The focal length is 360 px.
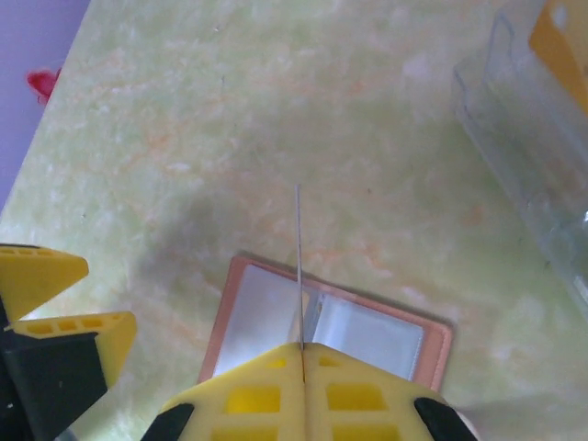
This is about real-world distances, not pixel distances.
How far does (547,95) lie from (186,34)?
1.078ft

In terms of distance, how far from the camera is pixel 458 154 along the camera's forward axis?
21.6 centimetres

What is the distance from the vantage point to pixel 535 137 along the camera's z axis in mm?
197

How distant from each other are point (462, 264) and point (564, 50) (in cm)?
11.4

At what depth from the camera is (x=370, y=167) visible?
0.24 m

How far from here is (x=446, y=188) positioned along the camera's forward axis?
8.50 inches

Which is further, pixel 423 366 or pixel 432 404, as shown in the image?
pixel 423 366

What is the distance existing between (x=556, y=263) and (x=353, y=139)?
0.14 metres

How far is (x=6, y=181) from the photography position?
0.55 meters

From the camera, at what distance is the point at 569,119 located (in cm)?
19.1

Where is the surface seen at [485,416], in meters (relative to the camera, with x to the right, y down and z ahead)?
(0.098, 0.102, 0.184)

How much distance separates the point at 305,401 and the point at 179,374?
259 millimetres

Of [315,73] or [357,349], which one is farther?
[315,73]

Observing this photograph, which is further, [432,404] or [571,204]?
[571,204]

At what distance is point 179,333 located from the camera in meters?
0.29

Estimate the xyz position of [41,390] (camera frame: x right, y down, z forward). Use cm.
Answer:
(-11.9, 7.9, 16.5)

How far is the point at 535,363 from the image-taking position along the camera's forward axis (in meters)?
0.18

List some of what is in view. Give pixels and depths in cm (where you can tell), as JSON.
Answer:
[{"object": "gold credit card", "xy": [560, 37], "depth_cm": 16.2}, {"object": "clear tray", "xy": [518, 161]}]
